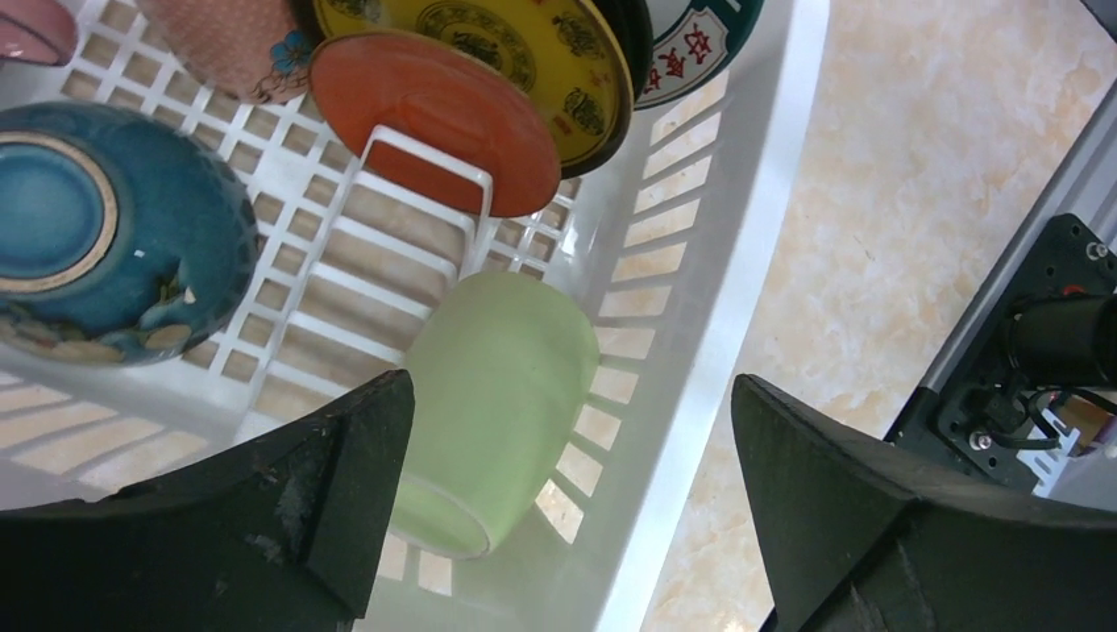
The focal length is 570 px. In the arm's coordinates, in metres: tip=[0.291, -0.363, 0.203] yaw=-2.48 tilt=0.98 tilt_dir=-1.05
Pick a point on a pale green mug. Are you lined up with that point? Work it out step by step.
Pale green mug: at (502, 361)
Spot straight below the gripper: (528, 383)
Offset right in the image ≈ -0.010 m
Offset up in the image ≈ 0.008 m
Image right, in the arm's axes = (cos(yaw), sin(yaw)) = (cos(-2.48), sin(-2.48)) = (-0.789, -0.614)
Image up, in the arm's axes = (-sin(yaw), cos(yaw)) = (0.614, -0.789)
Move = offset right × image right + offset up × image up = -0.010 × (-0.789, -0.614) + 0.008 × (0.614, -0.789) = (0.013, 0.000) m
Goal = tip + move = (0.291, -0.363) + (0.013, 0.000) = (0.304, -0.363) m
Distance to move = √(0.013² + 0.000²) = 0.013 m
Lined up (within 0.02 m)? 0.013 < 0.02, so yes
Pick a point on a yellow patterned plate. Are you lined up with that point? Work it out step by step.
Yellow patterned plate: at (544, 40)
Spot straight below the gripper: (528, 383)
Offset right in the image ≈ 0.004 m
Offset up in the image ≈ 0.137 m
Image right, in the arm's axes = (cos(yaw), sin(yaw)) = (cos(-2.48), sin(-2.48)) = (-0.789, -0.614)
Image up, in the arm's axes = (-sin(yaw), cos(yaw)) = (0.614, -0.789)
Move = offset right × image right + offset up × image up = 0.004 × (-0.789, -0.614) + 0.137 × (0.614, -0.789) = (0.081, -0.111) m
Goal = tip + move = (0.291, -0.363) + (0.081, -0.111) = (0.372, -0.474) m
Distance to move = √(0.081² + (-0.111)²) = 0.137 m
Lined up (within 0.02 m)? 0.137 ≥ 0.02, so no
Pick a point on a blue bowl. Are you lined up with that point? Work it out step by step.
Blue bowl: at (125, 217)
Spot straight below the gripper: (528, 383)
Offset right in the image ≈ -0.155 m
Offset up in the image ≈ 0.063 m
Image right, in the arm's axes = (cos(yaw), sin(yaw)) = (cos(-2.48), sin(-2.48)) = (-0.789, -0.614)
Image up, in the arm's axes = (-sin(yaw), cos(yaw)) = (0.614, -0.789)
Move = offset right × image right + offset up × image up = -0.155 × (-0.789, -0.614) + 0.063 × (0.614, -0.789) = (0.161, 0.045) m
Goal = tip + move = (0.291, -0.363) + (0.161, 0.045) = (0.452, -0.318) m
Distance to move = √(0.161² + 0.045²) = 0.167 m
Lined up (within 0.02 m)? 0.167 ≥ 0.02, so no
